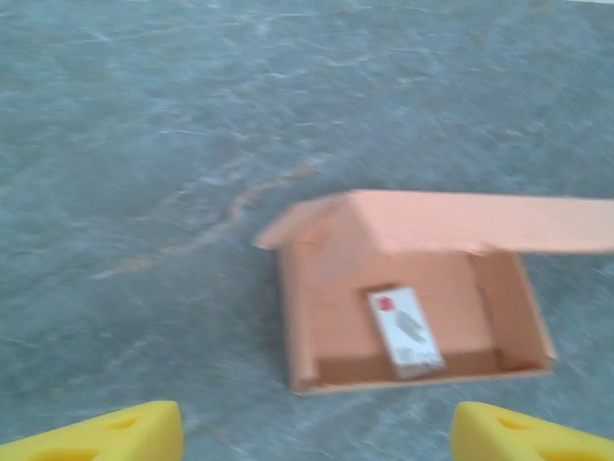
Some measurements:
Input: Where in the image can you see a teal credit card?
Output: This image doesn't seem to have a teal credit card in it.
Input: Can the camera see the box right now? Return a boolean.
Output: True
